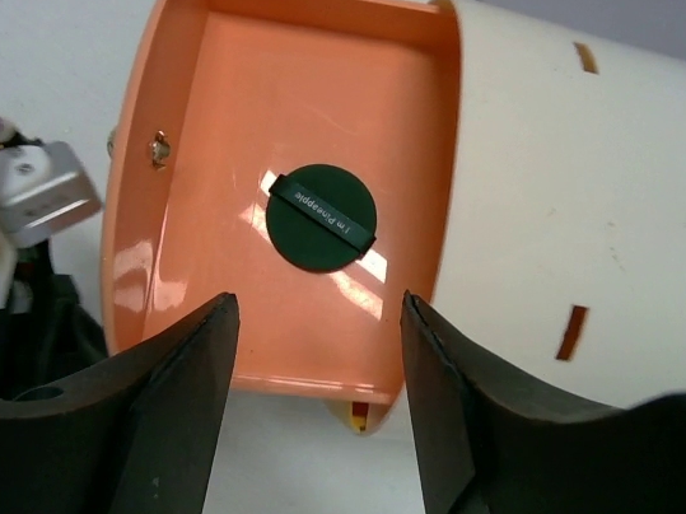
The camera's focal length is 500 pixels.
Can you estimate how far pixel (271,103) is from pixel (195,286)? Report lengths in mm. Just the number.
98

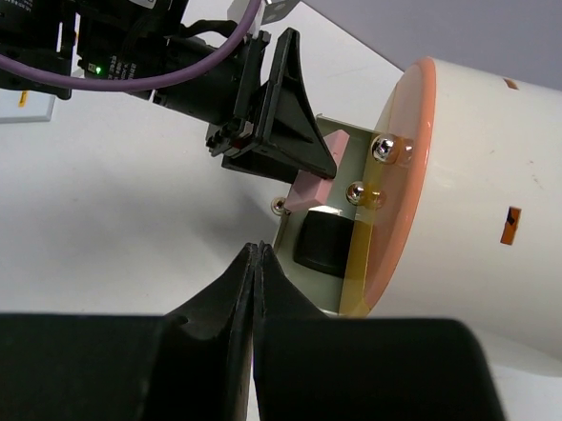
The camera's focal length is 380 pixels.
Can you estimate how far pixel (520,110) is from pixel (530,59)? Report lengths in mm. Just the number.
290

